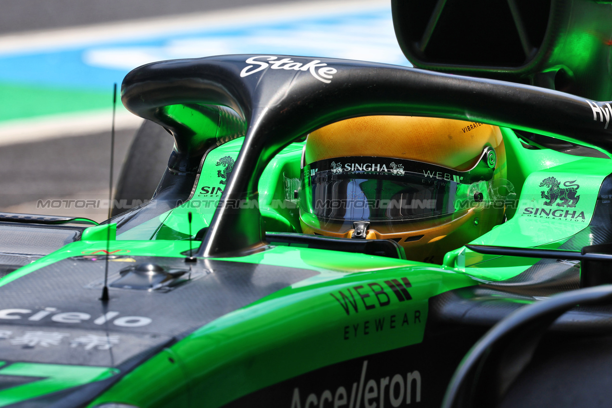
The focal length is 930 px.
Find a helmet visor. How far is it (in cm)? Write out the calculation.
Location: (383, 190)
Endpoints: (299, 190), (492, 175)
Apparent size = √((492 − 299)² + (190 − 175)²) = 194 px
Physical size ≈ 26.9 cm
Distance = focal length × physical size ÷ apparent size = 930 × 26.9 ÷ 194 = 129.0 cm
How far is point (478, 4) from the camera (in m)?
1.567
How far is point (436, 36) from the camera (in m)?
1.593
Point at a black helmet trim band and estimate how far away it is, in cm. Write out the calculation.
Location: (404, 168)
Endpoints: (305, 166), (493, 170)
Apparent size = √((493 − 305)² + (170 − 166)²) = 188 px
Physical size ≈ 26.4 cm
Distance = focal length × physical size ÷ apparent size = 930 × 26.4 ÷ 188 = 130.6 cm
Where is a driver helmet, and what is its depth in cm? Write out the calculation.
Location: (403, 182)
Endpoints: (300, 180), (504, 180)
Apparent size = 504 − 300 = 204 px
Physical size ≈ 28.7 cm
Distance = focal length × physical size ÷ apparent size = 930 × 28.7 ÷ 204 = 130.8 cm
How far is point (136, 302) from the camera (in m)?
0.860
